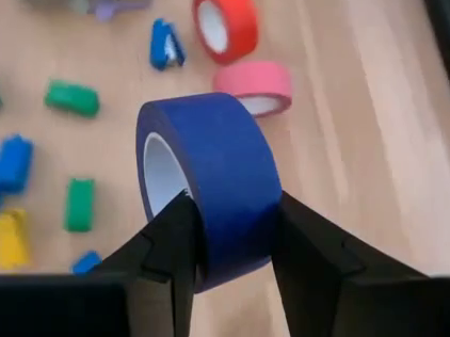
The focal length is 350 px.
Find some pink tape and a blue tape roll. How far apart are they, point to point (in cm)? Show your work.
Pink tape: pixel (255, 80), depth ≈ 24.2 cm
Blue tape roll: pixel (203, 151), depth ≈ 9.3 cm
Gap across the image ≈ 6.1 cm
Depth gap = 24.2 - 9.3 = 14.9 cm
Straight-line distance = √(gap across the image² + depth gap²) = √(6.1² + 14.9²) = 16.1 cm
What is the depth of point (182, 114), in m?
0.10
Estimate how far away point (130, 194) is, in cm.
26.3
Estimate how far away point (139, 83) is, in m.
0.29
